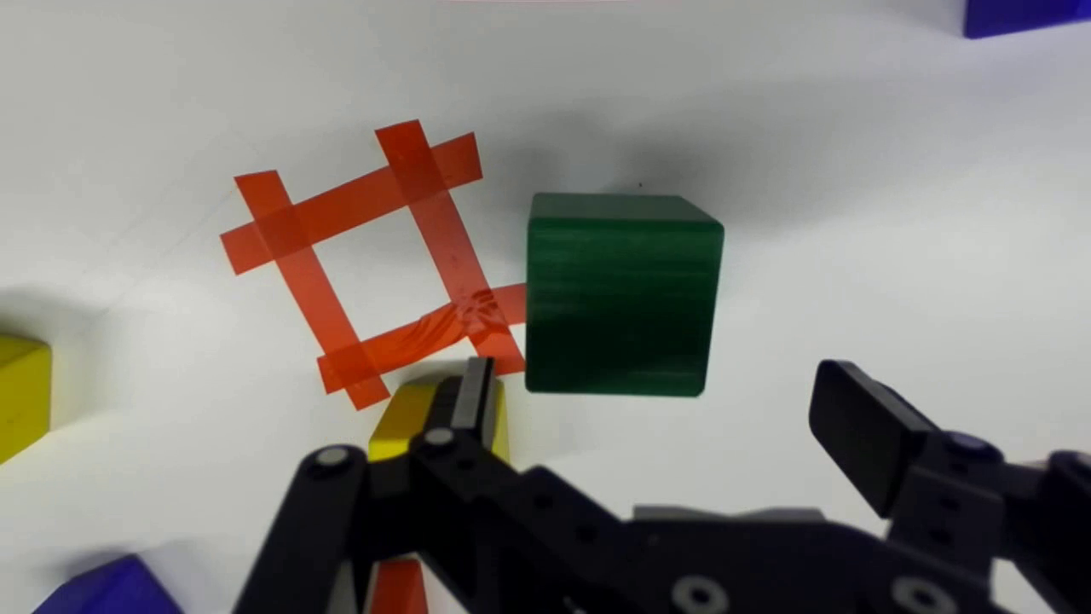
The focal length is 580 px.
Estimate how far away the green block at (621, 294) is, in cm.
15.7
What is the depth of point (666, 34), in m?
0.222
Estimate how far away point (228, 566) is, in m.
0.304
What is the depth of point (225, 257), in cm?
25.1
